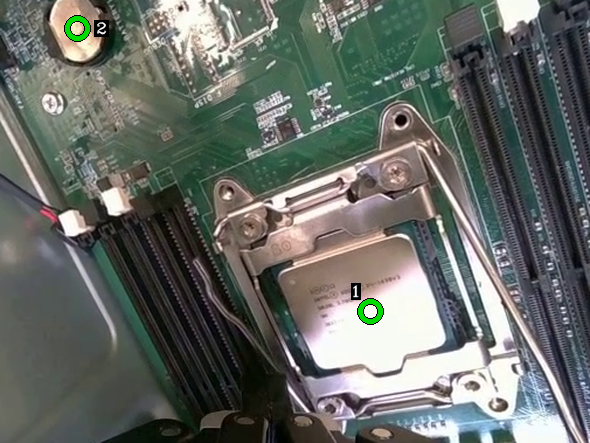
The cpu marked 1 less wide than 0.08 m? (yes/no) Yes.
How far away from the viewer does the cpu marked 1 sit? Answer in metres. 0.143 m.
